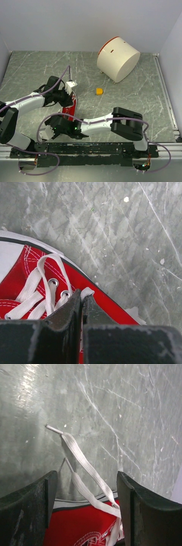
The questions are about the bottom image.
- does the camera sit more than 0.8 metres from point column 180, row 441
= No.
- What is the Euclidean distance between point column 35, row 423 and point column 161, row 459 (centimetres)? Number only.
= 36.8
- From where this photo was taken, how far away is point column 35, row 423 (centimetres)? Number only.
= 15.0
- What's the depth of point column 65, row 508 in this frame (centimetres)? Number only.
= 20.1
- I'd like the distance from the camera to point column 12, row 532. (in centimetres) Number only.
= 6.7
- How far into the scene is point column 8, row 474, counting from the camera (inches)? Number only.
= 5.7
